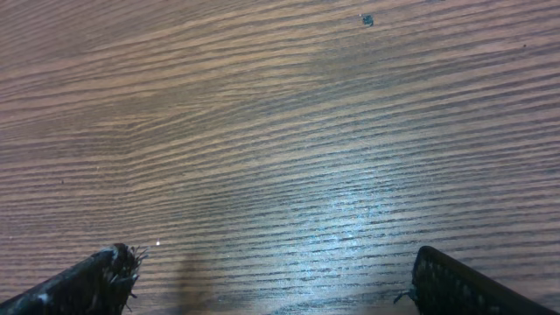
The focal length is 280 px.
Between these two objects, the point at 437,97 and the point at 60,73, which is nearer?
the point at 437,97

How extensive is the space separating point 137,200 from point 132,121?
50 mm

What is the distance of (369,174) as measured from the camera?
116 mm

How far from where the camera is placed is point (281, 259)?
0.112m

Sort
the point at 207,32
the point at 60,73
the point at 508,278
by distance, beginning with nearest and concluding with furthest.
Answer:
the point at 508,278, the point at 207,32, the point at 60,73

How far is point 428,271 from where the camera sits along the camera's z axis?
8.8 centimetres

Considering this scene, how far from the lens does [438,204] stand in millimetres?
105

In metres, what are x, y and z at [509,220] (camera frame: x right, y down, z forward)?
(0.080, 0.022, 0.097)

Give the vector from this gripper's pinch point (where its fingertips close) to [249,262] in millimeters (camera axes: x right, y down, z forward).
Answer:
(-11, 8, 20)

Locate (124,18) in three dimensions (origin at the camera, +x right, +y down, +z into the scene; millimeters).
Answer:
(-113, -102, 208)

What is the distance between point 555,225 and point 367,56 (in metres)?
0.097

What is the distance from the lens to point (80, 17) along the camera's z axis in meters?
0.226

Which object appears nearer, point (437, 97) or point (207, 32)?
point (437, 97)

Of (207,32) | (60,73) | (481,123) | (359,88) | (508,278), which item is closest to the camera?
(508,278)

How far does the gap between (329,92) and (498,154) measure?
0.072 metres

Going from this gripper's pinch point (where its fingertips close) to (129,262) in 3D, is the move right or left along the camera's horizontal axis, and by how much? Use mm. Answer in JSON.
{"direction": "left", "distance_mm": 48}

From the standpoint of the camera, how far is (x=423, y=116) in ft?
0.392

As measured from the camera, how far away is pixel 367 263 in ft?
0.340

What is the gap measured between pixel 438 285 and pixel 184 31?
0.190 metres

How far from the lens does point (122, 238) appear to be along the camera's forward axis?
0.444 feet

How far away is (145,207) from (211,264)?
0.152ft

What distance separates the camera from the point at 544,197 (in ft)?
0.318

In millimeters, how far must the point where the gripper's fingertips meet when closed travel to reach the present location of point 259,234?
25

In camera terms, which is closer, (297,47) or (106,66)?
(297,47)

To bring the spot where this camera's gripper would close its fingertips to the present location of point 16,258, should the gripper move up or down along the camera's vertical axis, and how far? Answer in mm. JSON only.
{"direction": "down", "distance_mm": 19}

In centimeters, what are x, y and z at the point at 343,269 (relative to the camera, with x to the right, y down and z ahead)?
(2.5, 4.2, 10.5)

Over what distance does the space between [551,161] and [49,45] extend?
0.316m
